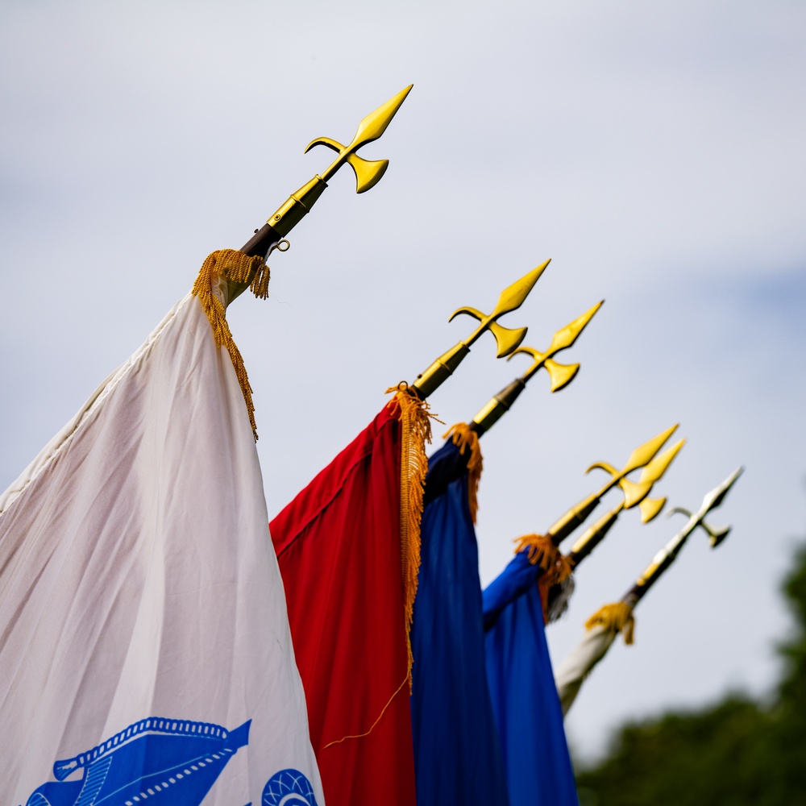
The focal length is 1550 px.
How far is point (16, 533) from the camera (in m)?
1.536
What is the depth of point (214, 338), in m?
1.606
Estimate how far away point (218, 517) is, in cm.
150.8
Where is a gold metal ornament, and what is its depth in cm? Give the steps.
Position in the image: (485, 323)
Opposite edges: (417, 394), (550, 260)
Span in pixels = sqrt((550 - 417)^2 + (394 - 260)^2) = 189 px
Actual span: about 23.7 cm
Depth = focal length * actual span / span in pixels = 1550 * 23.7 / 189 = 194.4 cm
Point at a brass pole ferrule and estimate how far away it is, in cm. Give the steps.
Position in the image: (297, 206)
Opposite edges: (276, 230), (322, 179)
Span in pixels = sqrt((322 - 276)^2 + (230 - 179)^2) = 69 px
Actual span: about 7.4 cm
Depth = focal length * actual span / span in pixels = 1550 * 7.4 / 69 = 166.2 cm
